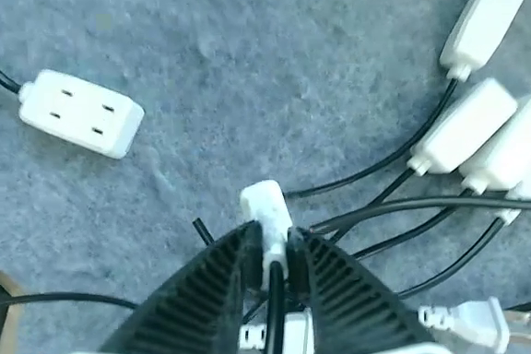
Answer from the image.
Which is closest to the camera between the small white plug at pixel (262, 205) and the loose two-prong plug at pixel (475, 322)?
That's the small white plug.
